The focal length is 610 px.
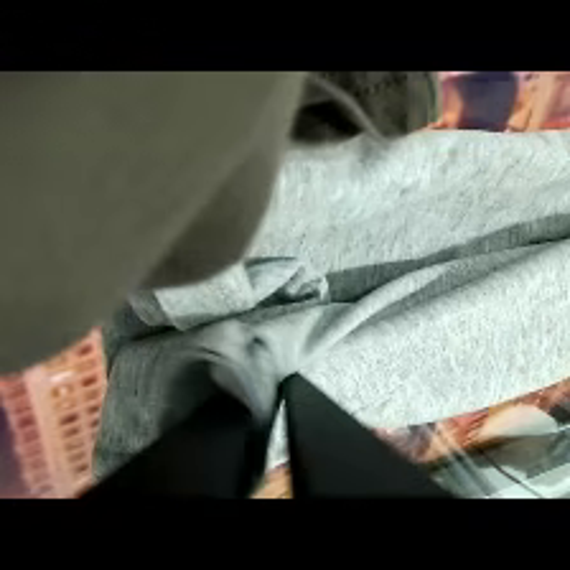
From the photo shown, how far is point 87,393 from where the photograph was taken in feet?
0.709

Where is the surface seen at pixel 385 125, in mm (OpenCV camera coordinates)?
(30, -43, 154)

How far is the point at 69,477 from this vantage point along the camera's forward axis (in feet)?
0.785

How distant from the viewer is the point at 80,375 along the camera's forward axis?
211 millimetres

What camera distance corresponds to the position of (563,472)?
0.416 m

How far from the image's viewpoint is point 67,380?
0.209 m

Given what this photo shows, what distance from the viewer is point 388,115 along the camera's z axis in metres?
0.152

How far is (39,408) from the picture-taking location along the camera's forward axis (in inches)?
8.33

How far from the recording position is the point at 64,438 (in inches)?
8.87

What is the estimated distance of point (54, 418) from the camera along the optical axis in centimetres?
21.7

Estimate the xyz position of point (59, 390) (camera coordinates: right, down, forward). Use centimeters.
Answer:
(-7.1, 3.3, 21.1)
